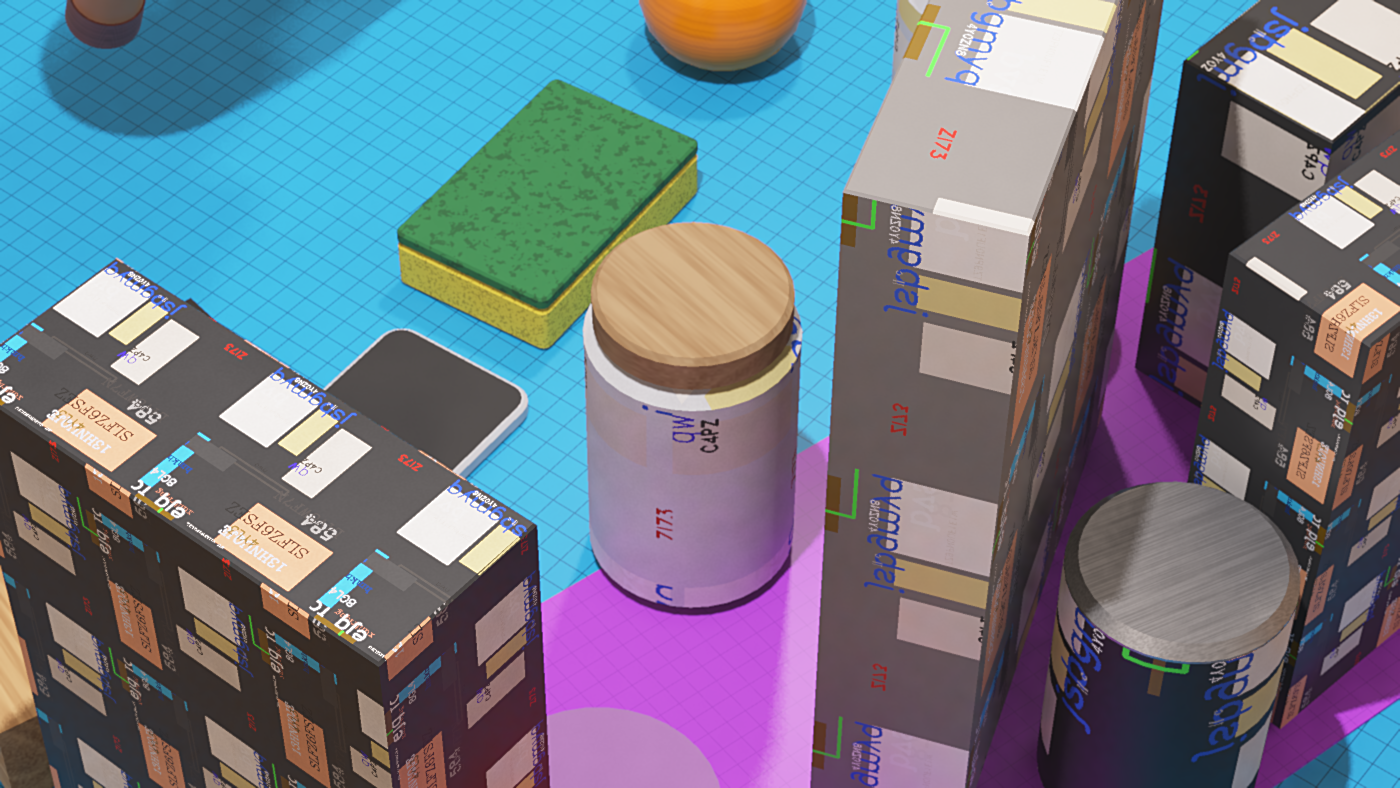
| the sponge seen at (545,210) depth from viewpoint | 119.6 cm |
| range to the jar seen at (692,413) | 101.4 cm |
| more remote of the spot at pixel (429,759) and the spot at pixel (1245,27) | the spot at pixel (1245,27) |
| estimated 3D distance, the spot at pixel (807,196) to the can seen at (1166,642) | 35.1 cm |
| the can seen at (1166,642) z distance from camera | 94.5 cm |
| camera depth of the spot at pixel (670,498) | 104.6 cm |
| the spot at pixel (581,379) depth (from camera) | 117.3 cm |
